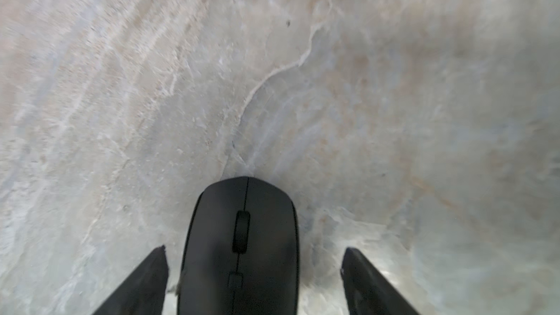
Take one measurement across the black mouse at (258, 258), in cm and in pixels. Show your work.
Actual size ≈ 5.6 cm
Edge pixels: (183, 257), (299, 260)
Size in pixels = √((299 − 183)² + (260 − 257)²) = 116 px
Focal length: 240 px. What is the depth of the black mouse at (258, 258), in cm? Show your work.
Distance from the camera = focal length × actual size ÷ size in pixels = 240 × 5.6 ÷ 116 = 11.6 cm
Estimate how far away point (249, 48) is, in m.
0.14
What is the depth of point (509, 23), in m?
0.13
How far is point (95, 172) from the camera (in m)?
0.15
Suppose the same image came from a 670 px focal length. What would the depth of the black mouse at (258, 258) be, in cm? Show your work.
Distance from the camera = focal length × actual size ÷ size in pixels = 670 × 5.6 ÷ 116 = 32.3 cm
